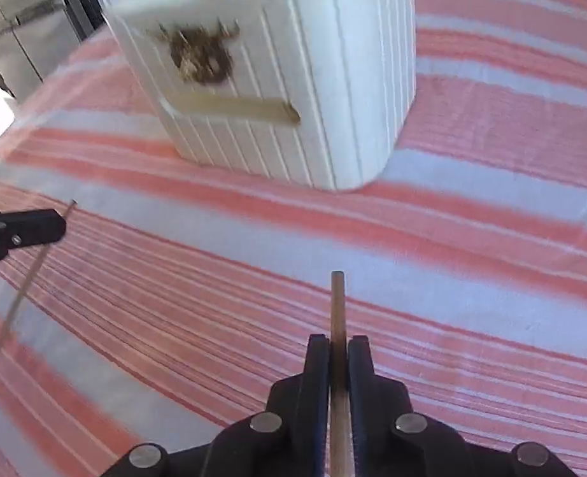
Distance from camera to the cream ribbed utensil holder @ (342, 69): does it exceed 38 centimeters?

no

how far apart the cream ribbed utensil holder @ (342, 69) and point (134, 235)
(Unit: cm)

17.1 centimeters

For point (175, 316) and point (332, 1), which is farther from the camera?

point (175, 316)

How far away does point (218, 323) sit from the point where this was shot in cm?

19.9 centimeters

Pick the farther one: point (151, 20) or point (109, 373).

point (109, 373)

What's the as-the-crow-flies distance from point (218, 323) to point (332, 1) in cm?

16.1 centimeters

